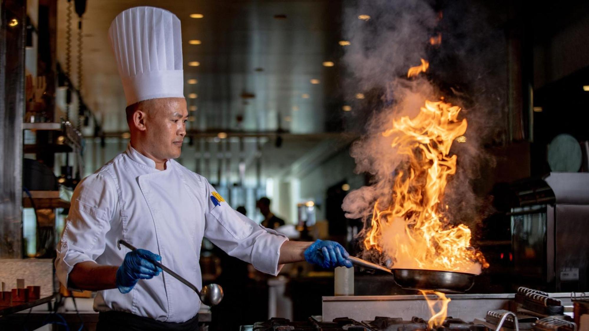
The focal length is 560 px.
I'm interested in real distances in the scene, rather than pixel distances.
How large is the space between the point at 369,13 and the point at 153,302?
4.21 meters

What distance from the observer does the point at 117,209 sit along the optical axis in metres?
2.00

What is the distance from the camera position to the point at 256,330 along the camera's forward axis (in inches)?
95.9

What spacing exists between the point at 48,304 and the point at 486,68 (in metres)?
4.00

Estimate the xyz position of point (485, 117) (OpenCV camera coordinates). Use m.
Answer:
(1.64, -0.41, 4.85)

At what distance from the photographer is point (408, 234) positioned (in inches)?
120

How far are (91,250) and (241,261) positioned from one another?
14.7 feet

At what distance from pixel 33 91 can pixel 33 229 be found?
15.5 meters

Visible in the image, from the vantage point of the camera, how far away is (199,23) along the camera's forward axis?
20.8 ft

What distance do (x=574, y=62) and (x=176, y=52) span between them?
3894mm

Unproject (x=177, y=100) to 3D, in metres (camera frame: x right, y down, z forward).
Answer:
(-0.45, -0.25, 2.16)

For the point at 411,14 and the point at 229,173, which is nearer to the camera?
the point at 411,14

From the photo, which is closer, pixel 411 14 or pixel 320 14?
pixel 411 14

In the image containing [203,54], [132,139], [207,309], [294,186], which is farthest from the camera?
[294,186]

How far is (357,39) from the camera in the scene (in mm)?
6383

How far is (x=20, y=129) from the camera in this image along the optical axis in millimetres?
3496

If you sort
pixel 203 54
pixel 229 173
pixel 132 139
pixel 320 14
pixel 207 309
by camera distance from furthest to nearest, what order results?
pixel 229 173 > pixel 203 54 > pixel 320 14 > pixel 207 309 > pixel 132 139

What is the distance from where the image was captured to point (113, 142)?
14.7 m

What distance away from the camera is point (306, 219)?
37.8ft

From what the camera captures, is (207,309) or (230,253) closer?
(230,253)

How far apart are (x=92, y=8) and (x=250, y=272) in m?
4.35

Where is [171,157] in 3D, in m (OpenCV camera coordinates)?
(-0.47, -0.03, 2.17)

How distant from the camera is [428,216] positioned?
307 centimetres
